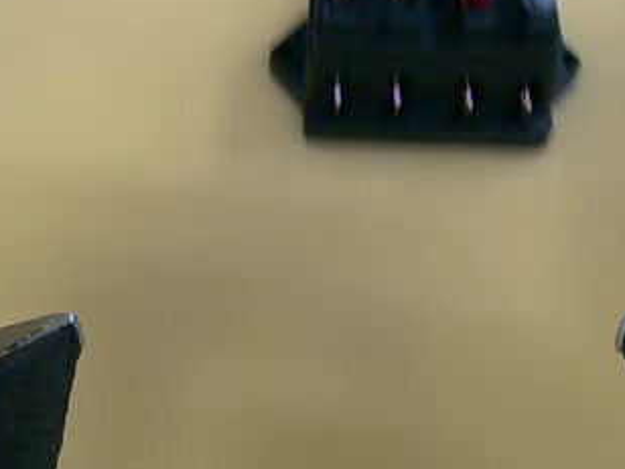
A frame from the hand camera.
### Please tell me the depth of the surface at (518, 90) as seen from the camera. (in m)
Approximately 0.199 meters.

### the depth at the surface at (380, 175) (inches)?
Around 8.1 inches.

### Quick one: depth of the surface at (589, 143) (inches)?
I'd estimate 8.1 inches.

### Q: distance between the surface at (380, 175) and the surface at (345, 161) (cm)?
The distance is about 1.0 centimeters.

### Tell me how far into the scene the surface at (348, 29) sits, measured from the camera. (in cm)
The surface at (348, 29) sits about 19.2 centimeters away.

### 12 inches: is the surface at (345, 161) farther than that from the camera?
no

